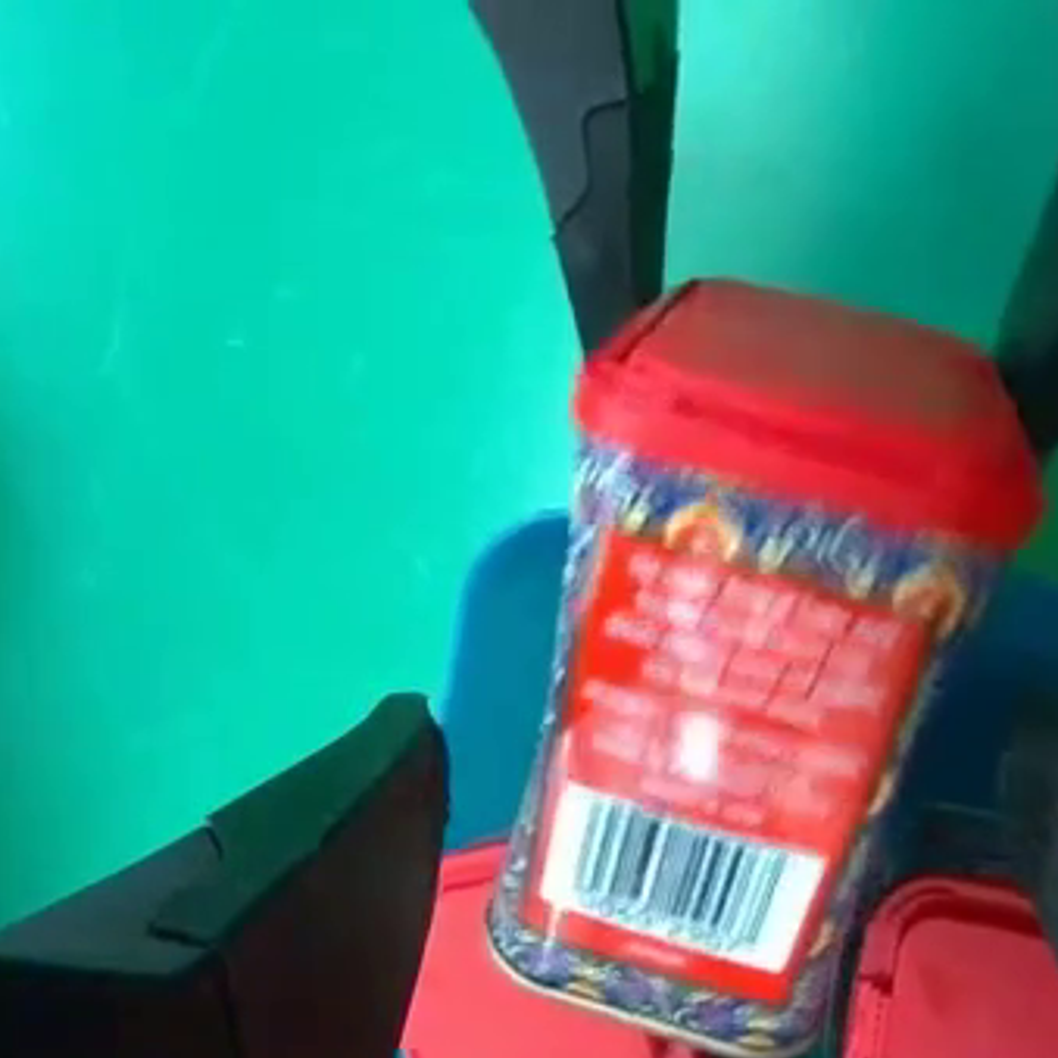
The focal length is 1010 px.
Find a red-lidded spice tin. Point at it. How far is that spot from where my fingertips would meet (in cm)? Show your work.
Where the fingertips would meet: pixel (721, 747), depth ~ 11.0 cm
Red-lidded spice tin: pixel (759, 669), depth ~ 10.1 cm
Forward = object depth - fingertip depth = 10.1 - 11.0 = -0.9 cm
Right of the fingertips ~ 0.3 cm
Down from the fingertips ~ -0.9 cm
Distance = sqrt(forward**2 + right**2 + down**2) = sqrt((-0.9)**2 + 0.3**2 + (-0.9)**2) = 1.3 cm
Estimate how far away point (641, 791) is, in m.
0.11
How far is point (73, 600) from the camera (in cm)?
27.0
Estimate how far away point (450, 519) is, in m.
0.25
